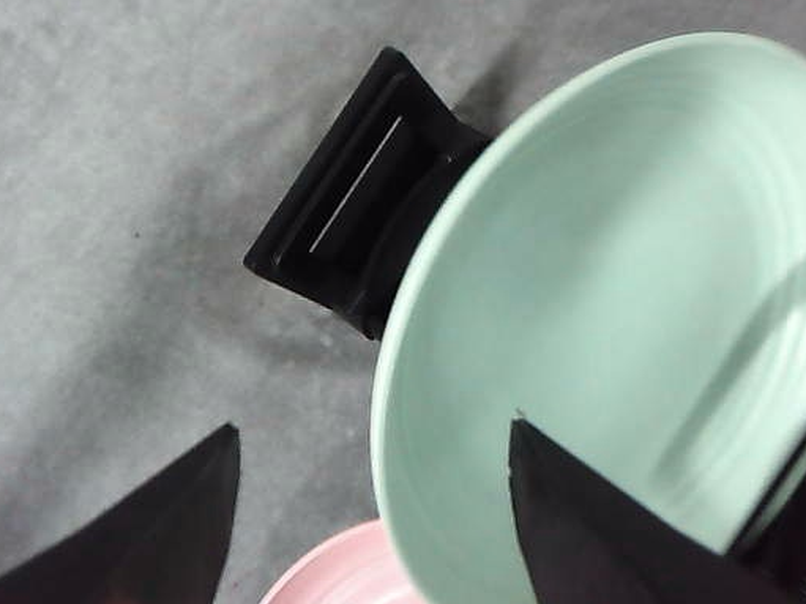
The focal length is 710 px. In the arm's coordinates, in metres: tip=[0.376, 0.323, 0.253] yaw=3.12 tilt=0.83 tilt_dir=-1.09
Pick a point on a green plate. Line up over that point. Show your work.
Green plate: pixel (626, 327)
Going straight down, the gripper lands at: (603, 495)
Gap right in the picture ≈ 0.028 m
Gap up in the picture ≈ 0.051 m
Picture right, in the arm's axes = (cos(yaw), sin(yaw)) = (cos(3.12), sin(3.12)) = (-1.000, 0.022)
Picture up, in the arm's axes = (-sin(yaw), cos(yaw)) = (-0.022, -1.000)
Move = gap right × picture right + gap up × picture up = 0.028 × (-1.000, 0.022) + 0.051 × (-0.022, -1.000) = (-0.029, -0.050) m
Target = tip + move = (0.376, 0.323) + (-0.029, -0.050) = (0.347, 0.273) m
Distance to move = √((-0.029)² + (-0.050)²) = 0.058 m
Already lined up (within 0.02 m)? 0.058 ≥ 0.02, so no
